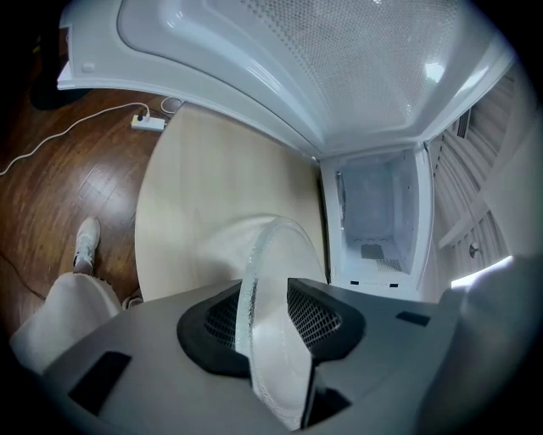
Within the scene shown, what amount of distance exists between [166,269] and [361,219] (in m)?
0.589

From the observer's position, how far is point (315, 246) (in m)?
0.278

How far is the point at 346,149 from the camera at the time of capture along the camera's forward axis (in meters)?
0.208

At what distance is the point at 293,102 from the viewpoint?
0.094 metres

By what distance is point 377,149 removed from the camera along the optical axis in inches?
7.75

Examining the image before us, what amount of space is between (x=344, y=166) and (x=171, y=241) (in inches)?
19.87

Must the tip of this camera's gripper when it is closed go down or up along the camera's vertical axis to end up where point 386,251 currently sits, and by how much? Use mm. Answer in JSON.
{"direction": "down", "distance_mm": 59}

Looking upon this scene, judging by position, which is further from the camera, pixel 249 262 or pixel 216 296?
pixel 249 262

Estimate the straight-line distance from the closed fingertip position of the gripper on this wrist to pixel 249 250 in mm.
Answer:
40

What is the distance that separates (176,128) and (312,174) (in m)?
0.277

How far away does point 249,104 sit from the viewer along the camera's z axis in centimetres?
8.4

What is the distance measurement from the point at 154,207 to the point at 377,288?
0.425m

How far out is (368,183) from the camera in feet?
1.383

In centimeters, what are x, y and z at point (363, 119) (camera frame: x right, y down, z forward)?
(11.9, -12.7, 12.2)

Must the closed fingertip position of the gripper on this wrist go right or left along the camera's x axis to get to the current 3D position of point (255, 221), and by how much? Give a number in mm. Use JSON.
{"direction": "left", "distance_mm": 26}

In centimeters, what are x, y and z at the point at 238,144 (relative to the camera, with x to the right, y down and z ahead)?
(-3.4, -7.3, 11.8)

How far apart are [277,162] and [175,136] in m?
0.128

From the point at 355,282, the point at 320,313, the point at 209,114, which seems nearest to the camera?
the point at 320,313

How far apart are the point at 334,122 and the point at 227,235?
0.186 m

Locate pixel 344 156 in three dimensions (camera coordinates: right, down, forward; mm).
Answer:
(154, -129, 241)

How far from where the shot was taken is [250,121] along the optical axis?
10.6 centimetres

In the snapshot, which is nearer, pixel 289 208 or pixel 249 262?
pixel 249 262

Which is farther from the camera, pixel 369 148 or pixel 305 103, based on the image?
pixel 369 148

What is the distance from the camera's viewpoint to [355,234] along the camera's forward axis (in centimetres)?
48.2

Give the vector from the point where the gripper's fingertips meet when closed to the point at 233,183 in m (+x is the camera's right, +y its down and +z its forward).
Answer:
(-0.044, -0.084, 0.003)

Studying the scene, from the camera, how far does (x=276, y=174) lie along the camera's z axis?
16.8 cm

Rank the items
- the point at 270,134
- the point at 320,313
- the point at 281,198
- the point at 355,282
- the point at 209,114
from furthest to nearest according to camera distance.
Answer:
the point at 355,282 > the point at 281,198 > the point at 270,134 > the point at 209,114 > the point at 320,313
